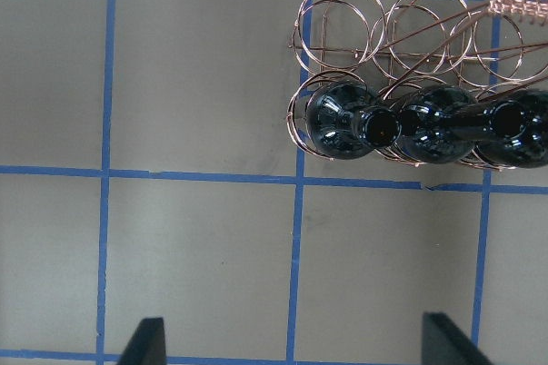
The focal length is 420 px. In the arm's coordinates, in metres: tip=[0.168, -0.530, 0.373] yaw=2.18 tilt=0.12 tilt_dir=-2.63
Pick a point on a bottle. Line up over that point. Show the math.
Bottle: at (443, 121)
Where the gripper would land: (266, 217)
Offset right in the picture ~ 0.142 m
Offset up in the picture ~ 0.096 m
Picture right, in the arm's axes = (cos(yaw), sin(yaw)) = (cos(2.18), sin(2.18)) = (-0.572, 0.820)
Picture up, in the arm's axes = (-sin(yaw), cos(yaw)) = (-0.820, -0.572)
Move = offset right * picture right + offset up * picture up = 0.142 * (-0.572, 0.820) + 0.096 * (-0.820, -0.572) = (-0.160, 0.062) m
New position = tip + move = (0.168, -0.530) + (-0.160, 0.062) = (0.008, -0.468) m
Length of the move = sqrt((-0.160)**2 + 0.062**2) = 0.172 m
Already lined up (within 0.02 m)? 0.172 >= 0.02, so no
